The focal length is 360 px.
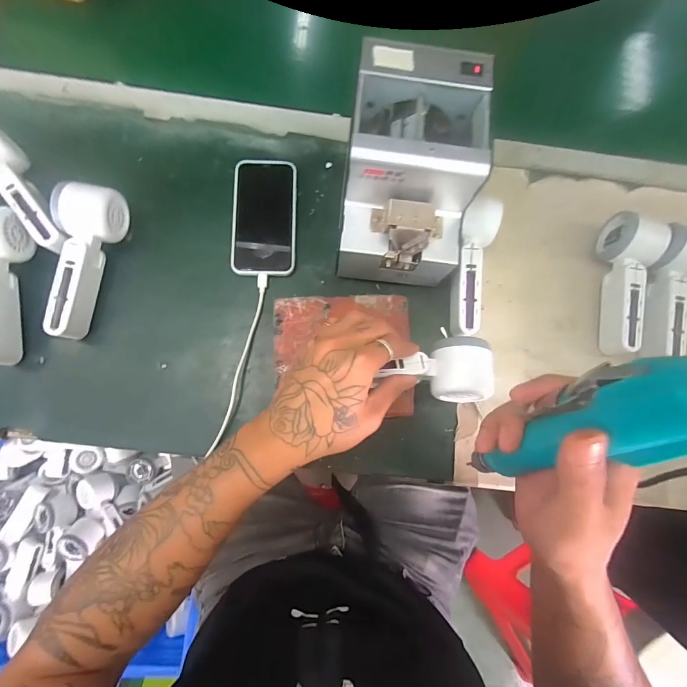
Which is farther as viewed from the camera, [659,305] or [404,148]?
[659,305]

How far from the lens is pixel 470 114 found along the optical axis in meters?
0.351

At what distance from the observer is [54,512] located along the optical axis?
707 mm

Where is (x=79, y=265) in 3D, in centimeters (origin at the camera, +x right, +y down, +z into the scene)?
(-27.8, -8.2, 37.7)

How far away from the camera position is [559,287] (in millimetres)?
452

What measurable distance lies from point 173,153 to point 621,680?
0.670 metres

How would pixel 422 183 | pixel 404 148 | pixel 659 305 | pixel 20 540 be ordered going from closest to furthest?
pixel 404 148
pixel 422 183
pixel 659 305
pixel 20 540

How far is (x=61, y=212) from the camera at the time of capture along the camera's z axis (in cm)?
37.4

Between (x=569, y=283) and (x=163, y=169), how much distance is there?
53.0cm

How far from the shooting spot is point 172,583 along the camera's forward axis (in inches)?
10.71

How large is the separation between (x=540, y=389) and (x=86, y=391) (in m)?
0.453

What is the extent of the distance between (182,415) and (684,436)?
413 millimetres

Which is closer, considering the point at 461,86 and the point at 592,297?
the point at 461,86

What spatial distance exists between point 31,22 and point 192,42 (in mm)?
213

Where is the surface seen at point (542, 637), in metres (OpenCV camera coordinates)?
(0.163, 0.241, 0.294)

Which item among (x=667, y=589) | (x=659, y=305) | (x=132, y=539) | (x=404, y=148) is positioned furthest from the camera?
(x=667, y=589)

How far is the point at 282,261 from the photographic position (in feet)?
1.406

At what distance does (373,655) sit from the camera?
34.9cm

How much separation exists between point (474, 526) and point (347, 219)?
0.504 metres

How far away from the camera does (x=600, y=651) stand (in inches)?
10.05

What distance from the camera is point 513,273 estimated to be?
45.1 centimetres

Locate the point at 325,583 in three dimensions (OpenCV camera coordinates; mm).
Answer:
(-19, 265, 395)

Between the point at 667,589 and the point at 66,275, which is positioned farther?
the point at 667,589
